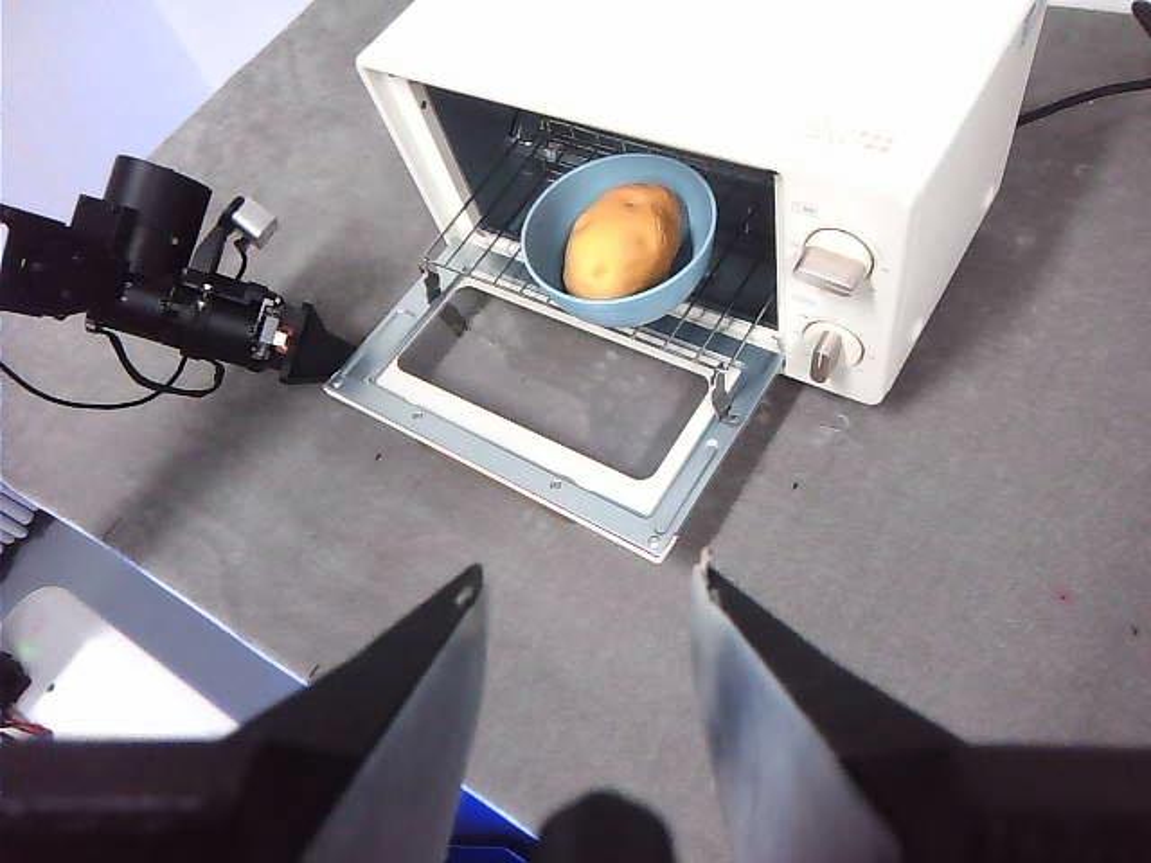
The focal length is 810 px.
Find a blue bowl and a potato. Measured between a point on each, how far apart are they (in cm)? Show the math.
Blue bowl: pixel (572, 193), depth ≈ 52.1 cm
Potato: pixel (624, 238), depth ≈ 47.5 cm
Gap across the image ≈ 5.1 cm
Depth gap = 52.1 − 47.5 = 4.6 cm
Distance = √(gap across the image² + depth gap²) = √(5.1² + 4.6²) = 6.9 cm
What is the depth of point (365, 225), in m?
0.739
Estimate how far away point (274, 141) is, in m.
0.832
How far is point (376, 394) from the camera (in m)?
0.584
